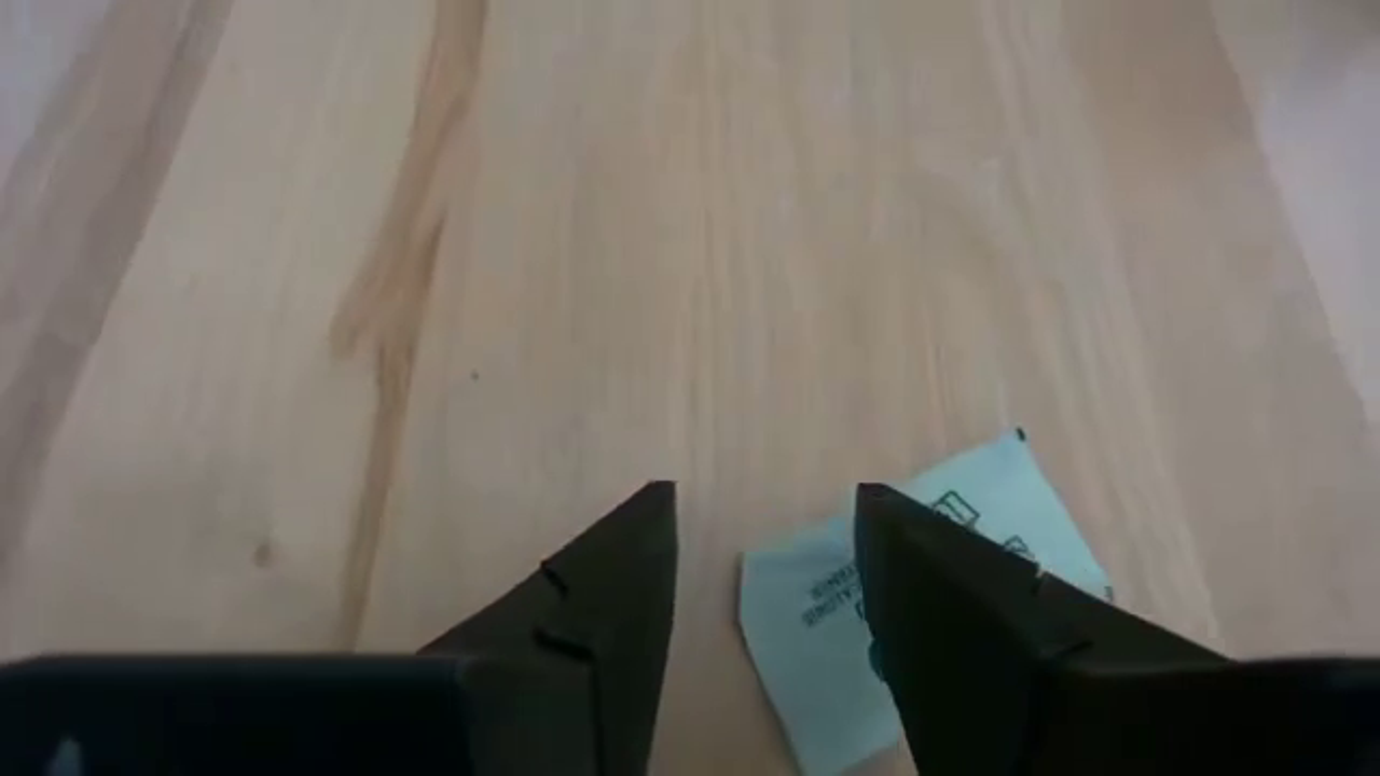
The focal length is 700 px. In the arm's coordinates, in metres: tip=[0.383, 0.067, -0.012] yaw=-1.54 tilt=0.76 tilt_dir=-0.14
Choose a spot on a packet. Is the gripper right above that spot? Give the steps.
Packet: pixel (816, 658)
Where the gripper would land: (759, 507)
Gap right in the picture: about 0.007 m
Gap up in the picture: about -0.021 m
Picture right, in the arm's axes = (cos(yaw), sin(yaw)) = (cos(-1.54), sin(-1.54)) = (0.031, -1.000)
Picture up, in the arm's axes = (-sin(yaw), cos(yaw)) = (1.000, 0.031)
Move = gap right * picture right + gap up * picture up = 0.007 * (0.031, -1.000) + (-0.021) * (1.000, 0.031) = (-0.021, -0.008) m
New position = tip + move = (0.383, 0.067) + (-0.021, -0.008) = (0.362, 0.059) m
Length of the move = sqrt((-0.021)^2 + (-0.008)^2) = 0.022 m
Lined up (within 0.02 m)? 0.022 >= 0.02, so no
